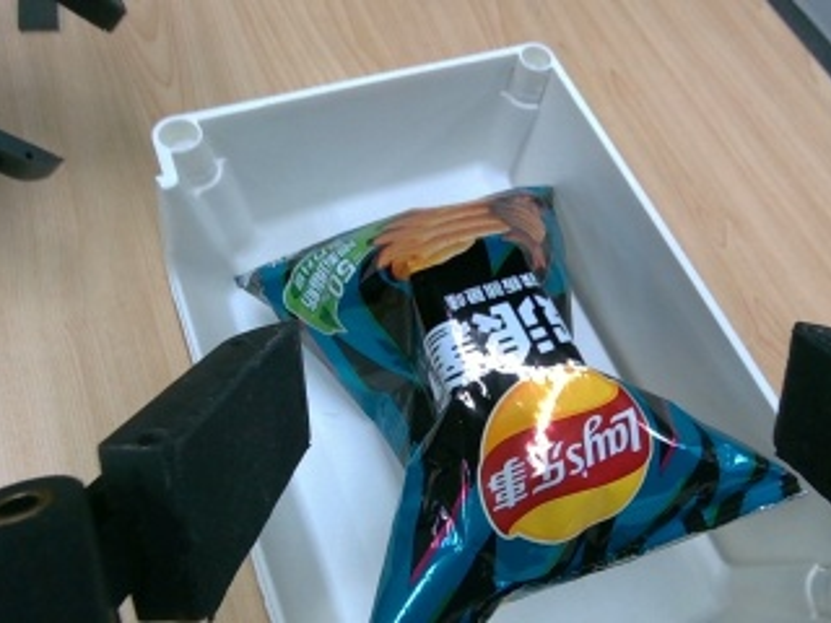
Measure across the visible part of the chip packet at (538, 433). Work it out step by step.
Real size ≈ 14.5 cm
Edges: (450, 209), (592, 569)
Size in the image = √((592 - 450)² + (569 - 209)²) = 387 px
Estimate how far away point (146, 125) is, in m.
0.322
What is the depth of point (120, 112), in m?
0.323
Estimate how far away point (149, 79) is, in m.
0.336
